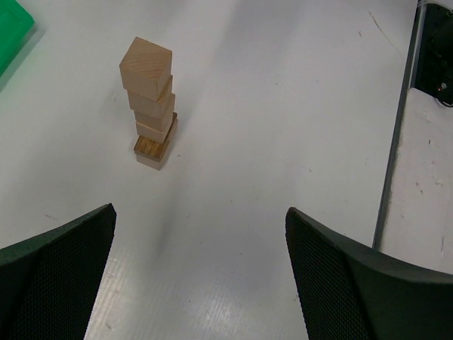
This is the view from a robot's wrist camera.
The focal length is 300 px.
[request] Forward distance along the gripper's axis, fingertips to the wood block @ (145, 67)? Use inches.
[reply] 4.5 inches ahead.
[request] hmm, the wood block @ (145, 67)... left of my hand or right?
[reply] Looks like left.
